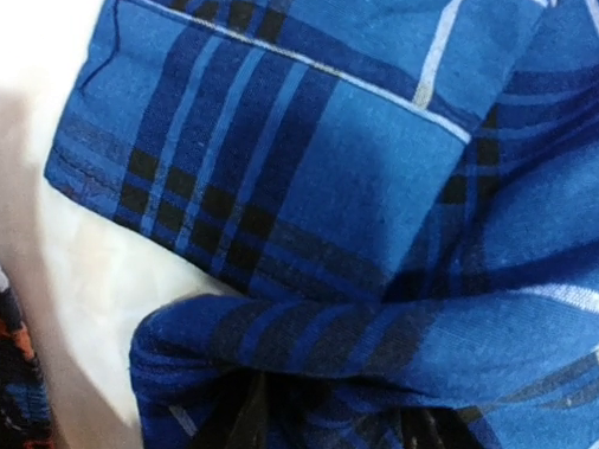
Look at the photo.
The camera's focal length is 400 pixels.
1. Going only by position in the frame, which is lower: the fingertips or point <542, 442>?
Point <542, 442>.
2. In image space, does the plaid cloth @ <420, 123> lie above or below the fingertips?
Above.
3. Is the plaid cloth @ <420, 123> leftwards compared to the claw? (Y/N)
N.
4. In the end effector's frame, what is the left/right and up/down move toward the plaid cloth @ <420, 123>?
Right by 2.0 centimetres, up by 6.0 centimetres.
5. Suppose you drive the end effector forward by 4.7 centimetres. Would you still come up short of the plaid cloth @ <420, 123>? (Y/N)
N.
